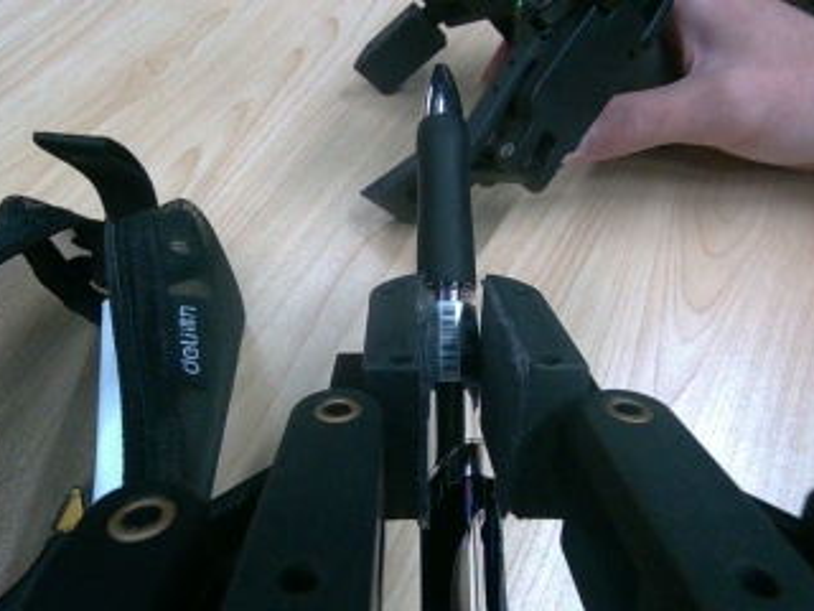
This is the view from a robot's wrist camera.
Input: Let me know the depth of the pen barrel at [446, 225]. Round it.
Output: About 11 cm.
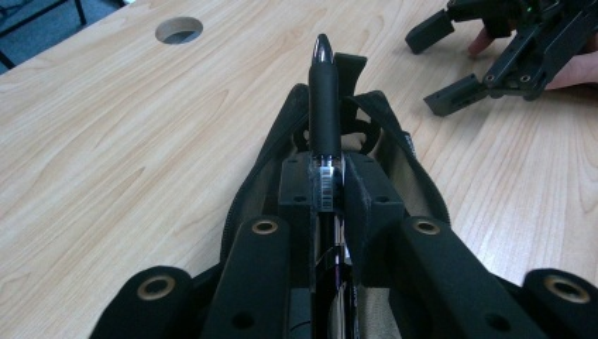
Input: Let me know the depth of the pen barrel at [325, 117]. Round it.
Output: About 11 cm.
